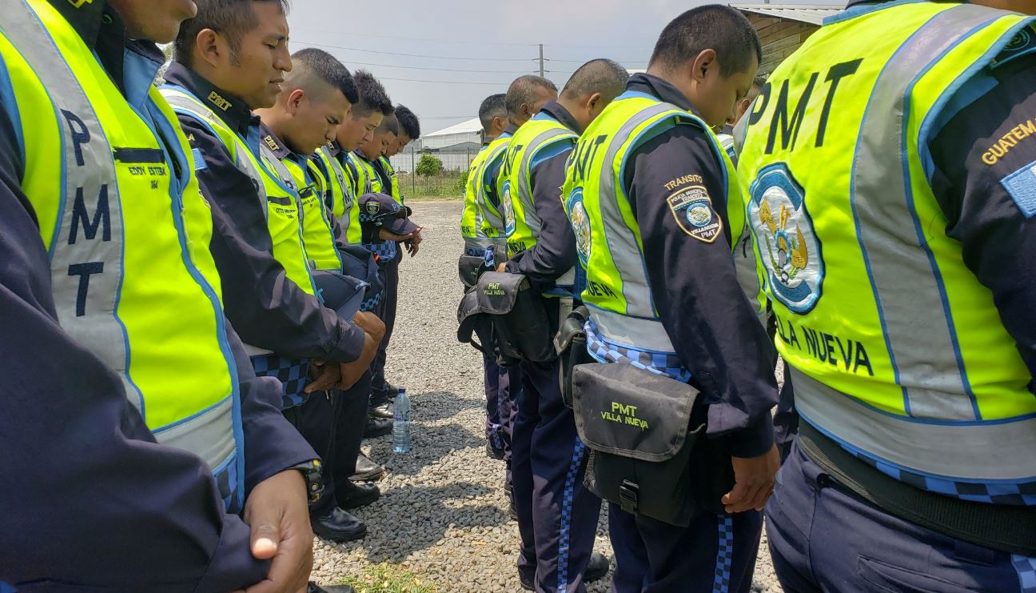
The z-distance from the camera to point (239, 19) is 5.8 feet.
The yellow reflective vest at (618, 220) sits 5.3 feet from the camera.
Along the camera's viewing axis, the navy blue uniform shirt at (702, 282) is 4.7 feet out.
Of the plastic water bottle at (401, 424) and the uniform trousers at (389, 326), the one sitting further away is the uniform trousers.
